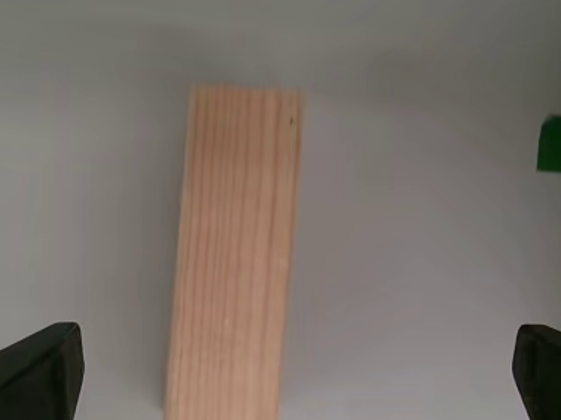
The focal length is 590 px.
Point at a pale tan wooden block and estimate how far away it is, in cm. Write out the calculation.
Pixel: (241, 149)
Edges: (176, 279), (287, 288)
Size in the image = sqrt((287 - 176)**2 + (288 - 279)**2) = 111 px
True size ~ 3.5 cm
Distance from the camera = focal length * true size / size in the image = 590 * 3.5 / 111 = 18.6 cm
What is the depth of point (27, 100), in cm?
23.6
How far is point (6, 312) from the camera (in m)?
0.237
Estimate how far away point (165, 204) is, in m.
0.242
